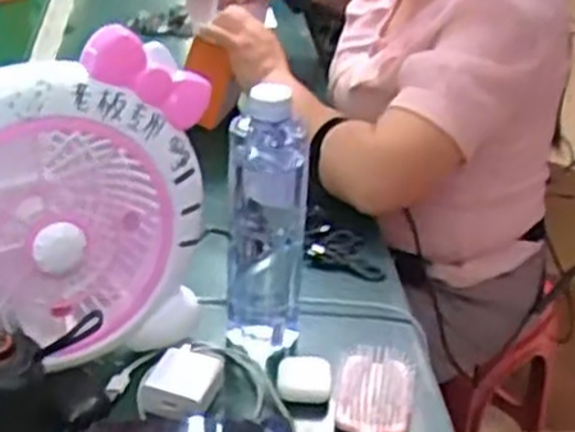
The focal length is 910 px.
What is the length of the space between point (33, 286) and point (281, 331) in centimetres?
21.3

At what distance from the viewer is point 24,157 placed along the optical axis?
728 millimetres

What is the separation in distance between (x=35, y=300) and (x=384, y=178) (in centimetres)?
40.4

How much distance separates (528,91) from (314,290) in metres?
0.362

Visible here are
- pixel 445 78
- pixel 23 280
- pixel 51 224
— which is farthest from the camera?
pixel 445 78

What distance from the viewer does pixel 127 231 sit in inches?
28.67

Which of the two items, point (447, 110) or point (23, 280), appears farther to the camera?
point (447, 110)

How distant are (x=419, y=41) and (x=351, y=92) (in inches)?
4.84

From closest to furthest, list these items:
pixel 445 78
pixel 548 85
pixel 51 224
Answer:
1. pixel 51 224
2. pixel 445 78
3. pixel 548 85

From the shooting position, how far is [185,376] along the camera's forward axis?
0.709m

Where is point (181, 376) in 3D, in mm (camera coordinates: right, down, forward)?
(-83, 125, 708)

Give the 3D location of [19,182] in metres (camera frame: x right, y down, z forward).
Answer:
(-0.221, -0.028, 0.743)

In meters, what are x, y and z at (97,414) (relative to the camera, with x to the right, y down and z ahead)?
(-0.145, 0.152, 0.690)

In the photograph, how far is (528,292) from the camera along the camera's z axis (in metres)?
1.223

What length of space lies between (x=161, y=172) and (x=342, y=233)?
29.2 cm

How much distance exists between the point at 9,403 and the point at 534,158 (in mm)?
725

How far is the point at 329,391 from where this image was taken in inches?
28.87

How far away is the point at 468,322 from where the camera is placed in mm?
1203

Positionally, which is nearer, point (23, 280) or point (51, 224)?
point (51, 224)

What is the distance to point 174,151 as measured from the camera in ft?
2.308

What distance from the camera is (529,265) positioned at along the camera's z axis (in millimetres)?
1213

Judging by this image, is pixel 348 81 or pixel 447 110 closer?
pixel 447 110

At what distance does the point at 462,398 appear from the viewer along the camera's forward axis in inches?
48.30
